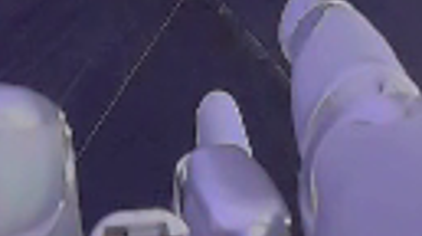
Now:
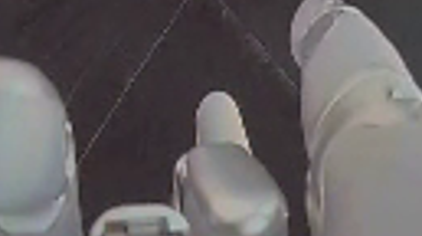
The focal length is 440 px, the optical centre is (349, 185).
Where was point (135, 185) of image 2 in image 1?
[134, 179]
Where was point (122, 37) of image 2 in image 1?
[120, 34]
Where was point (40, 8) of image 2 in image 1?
[38, 4]
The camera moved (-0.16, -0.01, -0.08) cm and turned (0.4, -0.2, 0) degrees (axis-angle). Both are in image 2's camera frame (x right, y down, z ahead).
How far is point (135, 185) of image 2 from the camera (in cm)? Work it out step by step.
Match in image 1: (134, 179)
Lens distortion: too large to triangulate
Depth by eye ≈ 73.0 cm
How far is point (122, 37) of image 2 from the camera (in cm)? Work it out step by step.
Match in image 1: (120, 34)
Lens distortion: too large to triangulate
Depth by eye ≈ 74.4 cm
